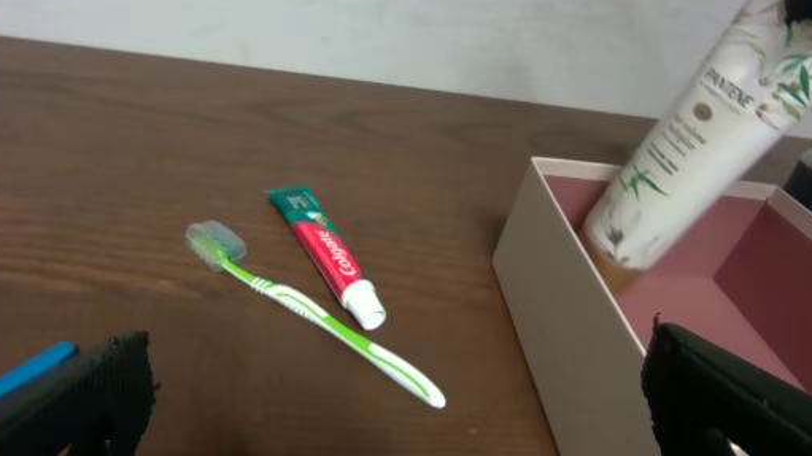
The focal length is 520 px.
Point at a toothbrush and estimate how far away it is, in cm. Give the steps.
Pixel: (216, 243)
Edges: (189, 226), (429, 404)
Apparent span = sqrt((429 - 189)^2 + (404 - 226)^2) = 299 px
Physical span: about 18.6 cm
Depth = focal length * physical span / apparent span = 520 * 18.6 / 299 = 32.3 cm
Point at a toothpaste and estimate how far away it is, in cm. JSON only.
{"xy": [294, 200], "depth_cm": 37.6}
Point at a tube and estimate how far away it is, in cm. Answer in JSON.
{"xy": [774, 67], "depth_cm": 23.5}
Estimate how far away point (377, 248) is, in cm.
37.0
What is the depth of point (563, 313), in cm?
26.5
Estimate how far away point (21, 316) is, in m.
0.27
